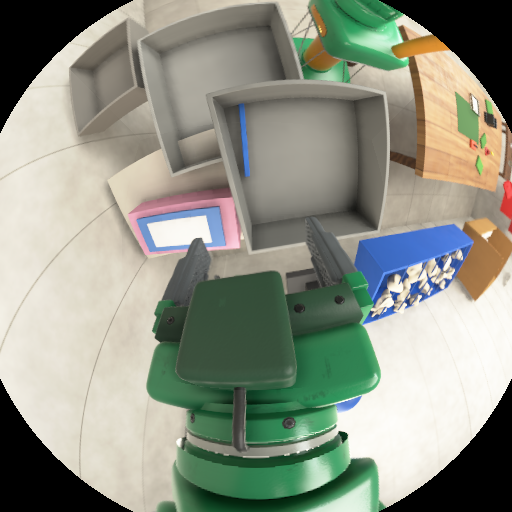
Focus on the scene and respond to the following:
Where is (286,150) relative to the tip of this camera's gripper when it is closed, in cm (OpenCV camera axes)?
(7.3, -23.4, 19.0)

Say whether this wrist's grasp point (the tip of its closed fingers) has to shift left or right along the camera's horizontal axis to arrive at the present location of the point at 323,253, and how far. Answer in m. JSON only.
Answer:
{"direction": "right", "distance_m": 0.045}

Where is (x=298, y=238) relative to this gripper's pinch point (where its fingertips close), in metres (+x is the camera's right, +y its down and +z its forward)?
(0.099, -0.025, 0.227)

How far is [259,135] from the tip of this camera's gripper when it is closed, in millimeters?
309

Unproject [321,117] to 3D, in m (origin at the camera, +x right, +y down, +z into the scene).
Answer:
(0.154, -0.326, 0.289)

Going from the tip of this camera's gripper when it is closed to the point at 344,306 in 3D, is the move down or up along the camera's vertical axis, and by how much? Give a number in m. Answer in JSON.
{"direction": "down", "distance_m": 0.036}

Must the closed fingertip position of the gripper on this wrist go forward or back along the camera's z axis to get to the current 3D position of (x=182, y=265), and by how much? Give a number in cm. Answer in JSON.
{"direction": "back", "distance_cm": 3.5}

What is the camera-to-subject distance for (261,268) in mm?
1420

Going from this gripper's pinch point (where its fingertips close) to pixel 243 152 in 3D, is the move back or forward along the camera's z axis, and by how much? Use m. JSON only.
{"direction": "forward", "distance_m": 0.181}

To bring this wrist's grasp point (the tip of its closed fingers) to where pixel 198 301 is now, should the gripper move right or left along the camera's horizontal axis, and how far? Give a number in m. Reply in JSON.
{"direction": "left", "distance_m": 0.017}

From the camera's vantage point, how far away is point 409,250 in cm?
56.6

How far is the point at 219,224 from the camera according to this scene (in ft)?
1.531

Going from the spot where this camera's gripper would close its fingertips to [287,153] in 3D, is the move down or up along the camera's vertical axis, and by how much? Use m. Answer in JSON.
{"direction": "up", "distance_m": 0.228}

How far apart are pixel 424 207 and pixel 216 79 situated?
237.3 centimetres

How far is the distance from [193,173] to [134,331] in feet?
2.099

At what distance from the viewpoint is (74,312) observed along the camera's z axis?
0.279 metres

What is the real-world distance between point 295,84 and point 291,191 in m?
0.268

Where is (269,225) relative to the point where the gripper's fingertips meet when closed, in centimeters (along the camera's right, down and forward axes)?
(3.8, -6.7, 29.8)

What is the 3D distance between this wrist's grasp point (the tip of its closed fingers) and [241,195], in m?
0.237

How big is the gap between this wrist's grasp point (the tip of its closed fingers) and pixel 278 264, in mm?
1276
